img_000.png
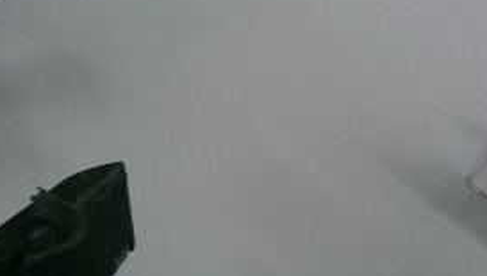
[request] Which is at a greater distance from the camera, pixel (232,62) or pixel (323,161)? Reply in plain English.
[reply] From the camera's viewpoint, the farther of pixel (232,62) and pixel (323,161) is pixel (232,62).
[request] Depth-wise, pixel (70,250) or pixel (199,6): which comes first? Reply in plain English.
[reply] Of pixel (70,250) and pixel (199,6), the camera is closer to pixel (70,250).
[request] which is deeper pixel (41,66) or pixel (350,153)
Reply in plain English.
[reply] Measured from the camera, the farther of pixel (41,66) and pixel (350,153) is pixel (41,66).
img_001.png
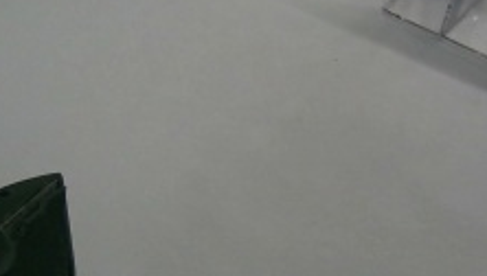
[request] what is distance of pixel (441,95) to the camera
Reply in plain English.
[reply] Pixel (441,95) has a depth from the camera of 0.26 metres.
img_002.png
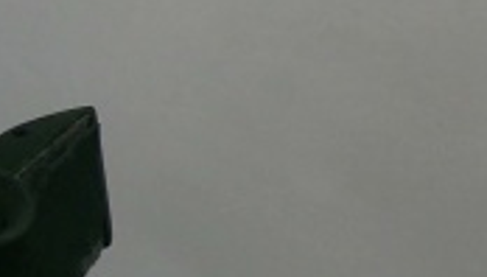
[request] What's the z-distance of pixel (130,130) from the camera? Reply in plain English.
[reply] Seen from the camera, pixel (130,130) lies at a depth of 0.24 metres.
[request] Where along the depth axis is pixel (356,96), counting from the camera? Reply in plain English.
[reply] Relative to the camera, pixel (356,96) sits at a depth of 0.23 metres.
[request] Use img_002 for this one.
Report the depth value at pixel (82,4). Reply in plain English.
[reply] From where the picture was taken, pixel (82,4) is about 0.28 metres away.
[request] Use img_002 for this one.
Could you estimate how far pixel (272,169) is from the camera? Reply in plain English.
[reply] Pixel (272,169) appears at a camera distance of 0.22 metres.
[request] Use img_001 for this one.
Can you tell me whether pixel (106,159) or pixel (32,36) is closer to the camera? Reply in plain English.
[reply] Of pixel (106,159) and pixel (32,36), nearest the camera position is pixel (106,159).
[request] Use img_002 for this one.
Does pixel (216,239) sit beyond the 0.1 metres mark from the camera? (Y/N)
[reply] Y
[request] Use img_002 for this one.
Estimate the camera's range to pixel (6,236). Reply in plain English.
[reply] Pixel (6,236) is at a depth of 0.07 metres.
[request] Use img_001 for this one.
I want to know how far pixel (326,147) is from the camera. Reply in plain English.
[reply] The distance from the camera to pixel (326,147) is 0.24 metres.
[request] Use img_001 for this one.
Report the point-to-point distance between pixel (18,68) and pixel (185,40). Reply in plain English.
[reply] The distance separating pixel (18,68) and pixel (185,40) is roughly 0.10 metres.
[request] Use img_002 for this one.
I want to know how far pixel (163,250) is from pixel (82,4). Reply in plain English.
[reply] distance from pixel (163,250) to pixel (82,4) is roughly 0.13 metres
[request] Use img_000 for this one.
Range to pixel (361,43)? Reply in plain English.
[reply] The range from the camera to pixel (361,43) is 0.32 metres.
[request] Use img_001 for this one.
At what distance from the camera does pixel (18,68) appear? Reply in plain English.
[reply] Pixel (18,68) appears at a camera distance of 0.30 metres.
